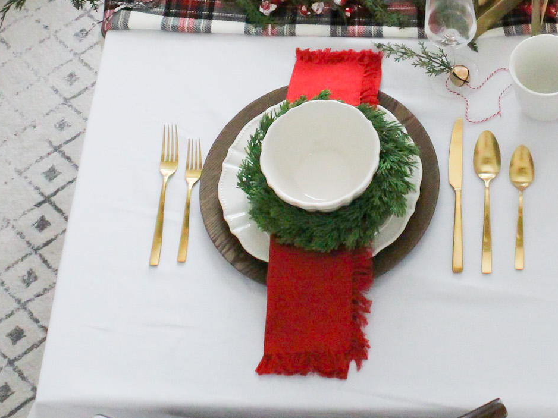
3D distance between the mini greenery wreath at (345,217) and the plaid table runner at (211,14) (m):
0.43
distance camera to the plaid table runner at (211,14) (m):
2.23
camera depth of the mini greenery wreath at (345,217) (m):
1.97
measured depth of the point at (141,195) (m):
2.06
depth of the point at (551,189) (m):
2.07
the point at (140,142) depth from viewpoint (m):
2.12
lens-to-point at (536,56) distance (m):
2.13
